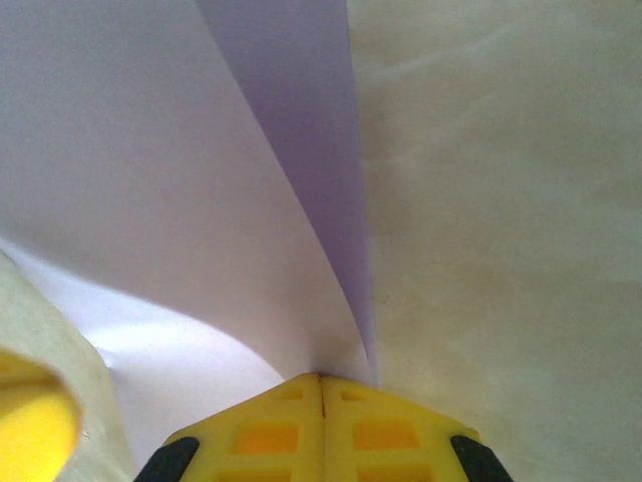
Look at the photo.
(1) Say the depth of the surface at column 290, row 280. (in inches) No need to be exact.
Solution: 3in.
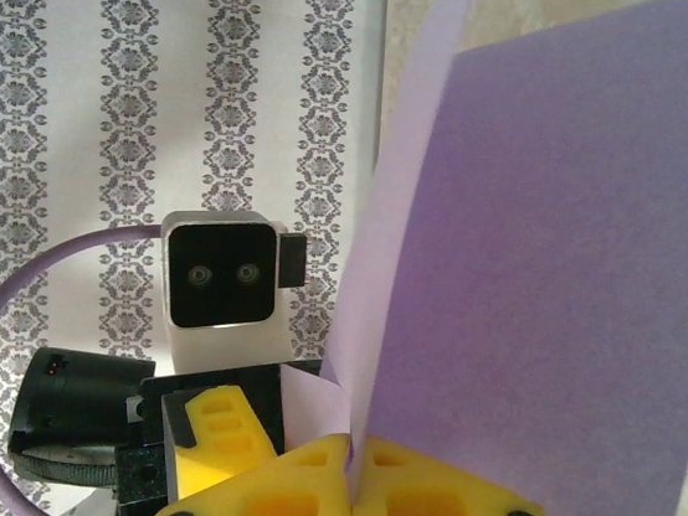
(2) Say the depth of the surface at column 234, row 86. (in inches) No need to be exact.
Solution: 27in.
